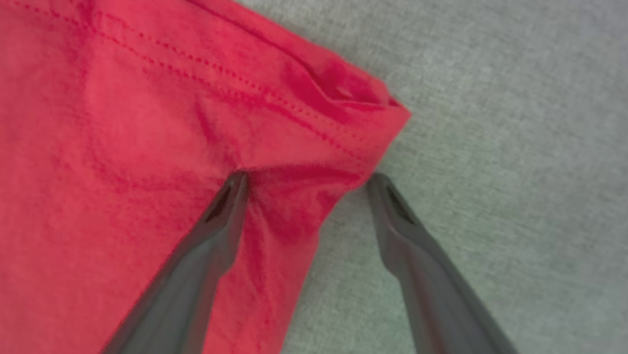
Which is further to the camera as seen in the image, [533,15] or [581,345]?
[581,345]

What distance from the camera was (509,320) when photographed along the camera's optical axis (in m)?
0.105

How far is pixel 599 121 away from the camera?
0.092m

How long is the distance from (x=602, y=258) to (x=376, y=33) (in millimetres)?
105

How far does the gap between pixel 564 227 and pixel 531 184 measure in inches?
0.76

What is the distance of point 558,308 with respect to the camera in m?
0.104

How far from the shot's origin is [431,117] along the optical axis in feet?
0.304

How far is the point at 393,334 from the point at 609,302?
7.5 centimetres

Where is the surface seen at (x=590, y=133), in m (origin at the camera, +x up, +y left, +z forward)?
(0.013, -0.086, 0.093)

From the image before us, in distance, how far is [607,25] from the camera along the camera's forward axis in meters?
0.085

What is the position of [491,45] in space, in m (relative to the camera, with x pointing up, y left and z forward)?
(0.038, -0.052, 0.087)

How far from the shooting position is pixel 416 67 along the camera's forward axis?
0.089 metres

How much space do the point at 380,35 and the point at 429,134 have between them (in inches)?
1.31

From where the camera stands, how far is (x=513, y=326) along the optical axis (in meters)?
0.106

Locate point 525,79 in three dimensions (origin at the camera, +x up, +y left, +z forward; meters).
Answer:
(0.029, -0.063, 0.089)

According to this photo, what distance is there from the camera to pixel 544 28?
0.086 metres

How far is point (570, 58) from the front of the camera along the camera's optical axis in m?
0.088

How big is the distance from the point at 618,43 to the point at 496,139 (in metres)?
0.045
